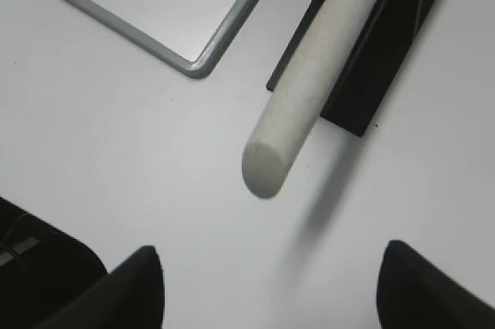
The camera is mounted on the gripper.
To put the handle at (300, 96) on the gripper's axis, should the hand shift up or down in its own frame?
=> Up.
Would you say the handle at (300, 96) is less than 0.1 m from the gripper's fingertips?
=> Yes.
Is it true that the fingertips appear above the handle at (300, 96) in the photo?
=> No.
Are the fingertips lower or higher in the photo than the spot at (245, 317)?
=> Higher.
